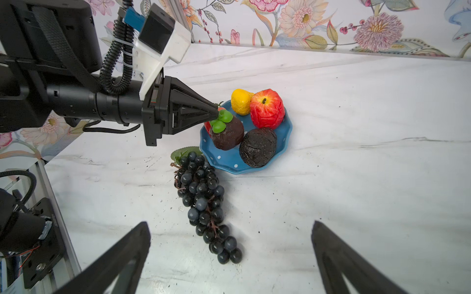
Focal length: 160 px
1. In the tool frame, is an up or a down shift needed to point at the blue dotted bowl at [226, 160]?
down
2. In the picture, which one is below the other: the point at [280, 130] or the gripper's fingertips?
the gripper's fingertips
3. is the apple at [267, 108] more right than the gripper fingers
yep
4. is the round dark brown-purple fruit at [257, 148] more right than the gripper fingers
yep
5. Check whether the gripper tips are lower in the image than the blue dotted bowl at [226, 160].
yep
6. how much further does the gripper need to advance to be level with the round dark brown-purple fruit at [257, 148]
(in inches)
about 7 inches
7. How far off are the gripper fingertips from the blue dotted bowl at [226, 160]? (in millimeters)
about 241 millimeters
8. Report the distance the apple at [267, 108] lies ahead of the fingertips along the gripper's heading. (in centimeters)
about 23 centimeters
